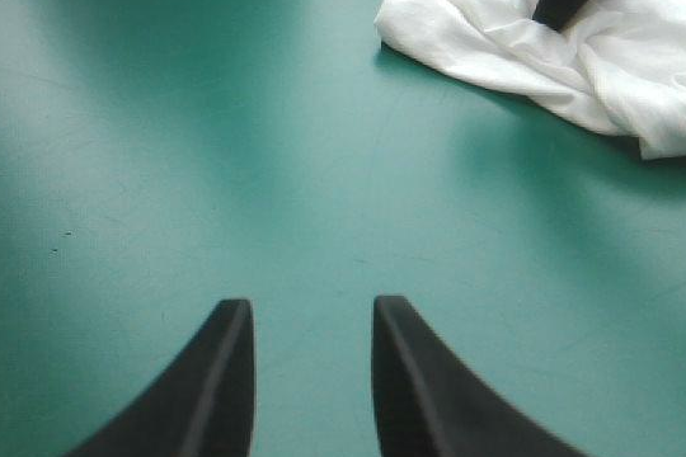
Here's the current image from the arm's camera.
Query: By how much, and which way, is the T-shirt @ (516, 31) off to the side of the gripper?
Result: It comes to 6.3 inches right.
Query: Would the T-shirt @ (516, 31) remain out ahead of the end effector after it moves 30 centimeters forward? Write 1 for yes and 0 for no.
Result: 1
